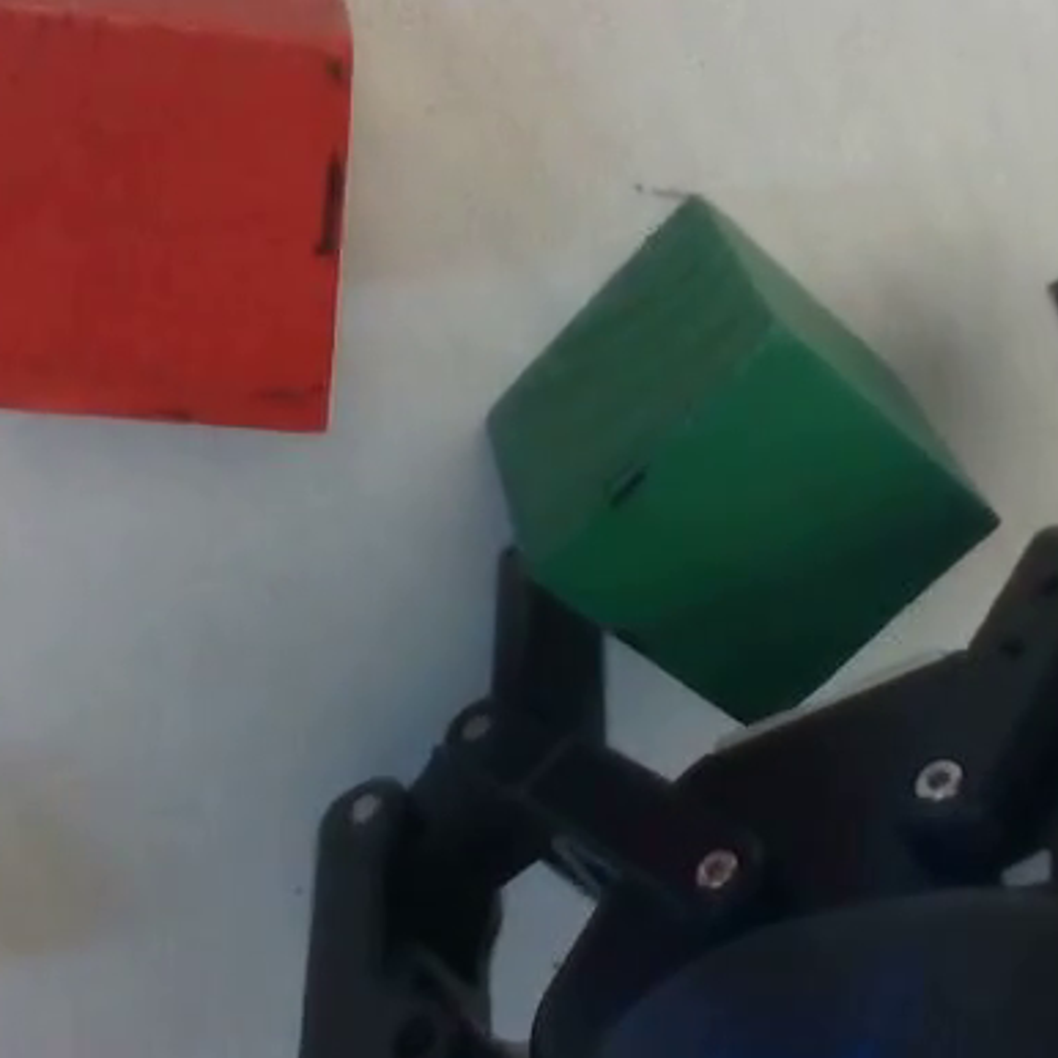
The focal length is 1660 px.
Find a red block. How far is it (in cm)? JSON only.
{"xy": [119, 157], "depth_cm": 18.7}
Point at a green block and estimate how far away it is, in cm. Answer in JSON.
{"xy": [727, 481], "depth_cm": 22.7}
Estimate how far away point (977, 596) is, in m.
0.31
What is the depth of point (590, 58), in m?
0.24
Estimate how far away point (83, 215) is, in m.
0.19
